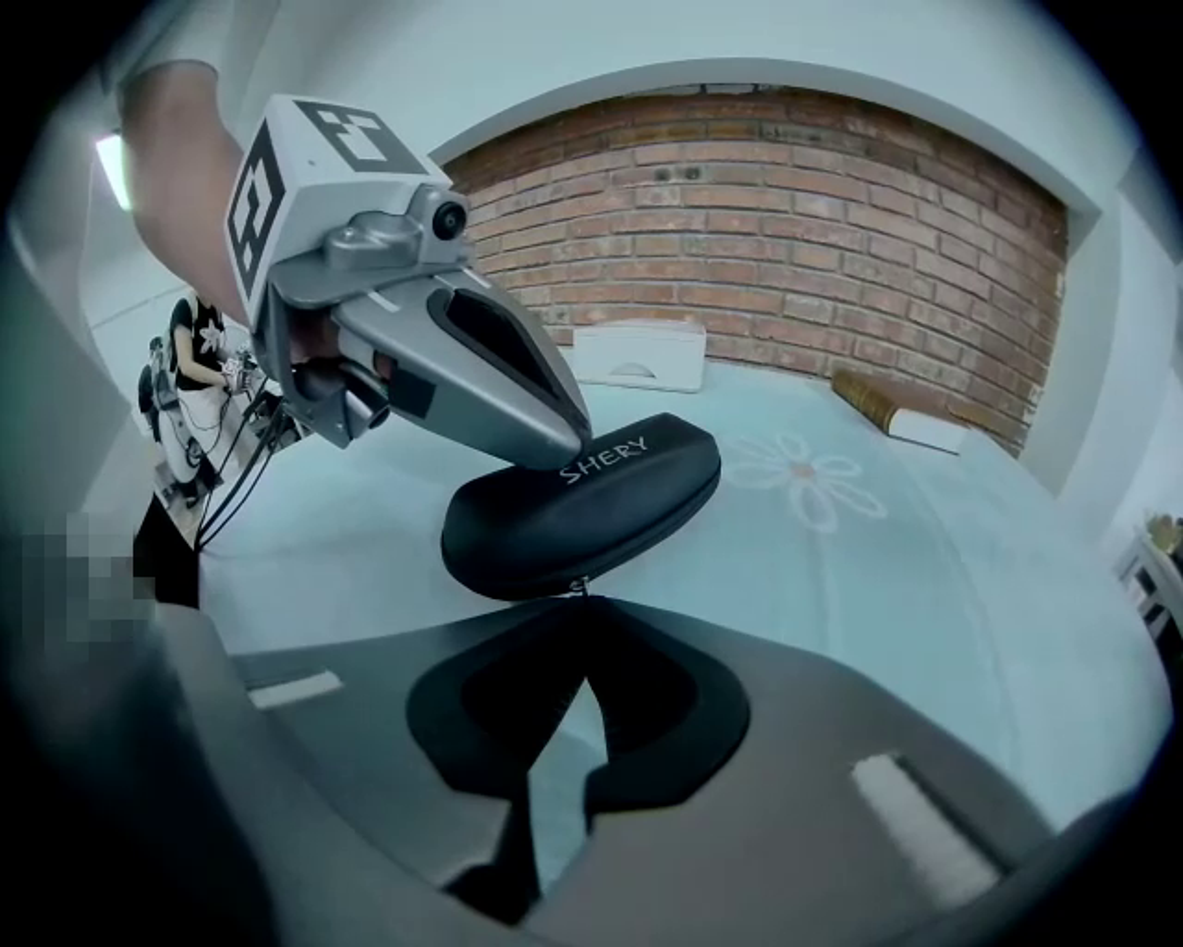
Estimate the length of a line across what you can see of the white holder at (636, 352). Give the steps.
Physical size ≈ 20.6 cm
Edges: (572, 347), (705, 359)
Apparent size = √((705 − 572)² + (359 − 347)²) = 134 px
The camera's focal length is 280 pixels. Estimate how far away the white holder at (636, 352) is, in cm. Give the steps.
Distance = focal length × physical size / apparent size = 280 × 20.6 / 134 = 43.0 cm
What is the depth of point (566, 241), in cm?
65.3
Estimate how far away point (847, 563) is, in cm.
13.6
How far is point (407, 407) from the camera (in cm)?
9.5
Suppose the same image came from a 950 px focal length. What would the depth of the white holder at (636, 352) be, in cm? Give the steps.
Distance = focal length × physical size / apparent size = 950 × 20.6 / 134 = 146.0 cm
